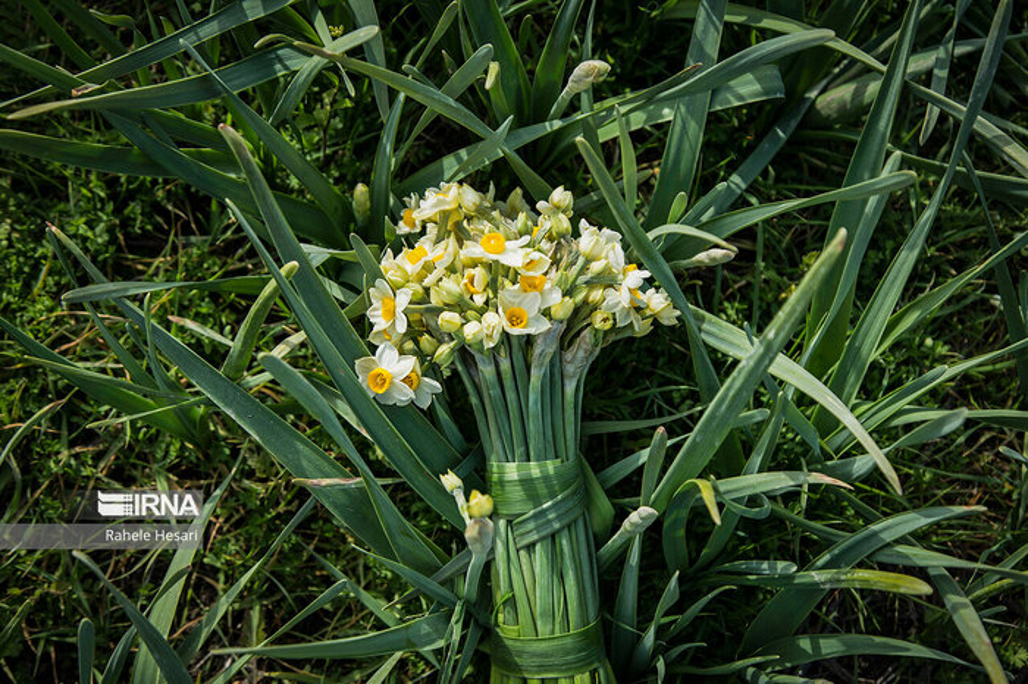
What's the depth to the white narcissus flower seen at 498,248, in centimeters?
Looks like 53.8 centimeters.
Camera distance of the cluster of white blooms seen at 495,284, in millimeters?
Roughly 546 millimeters from the viewpoint.
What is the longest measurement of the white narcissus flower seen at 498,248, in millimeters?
33 millimeters.
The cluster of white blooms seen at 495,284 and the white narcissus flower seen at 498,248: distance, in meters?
Around 0.020 meters.
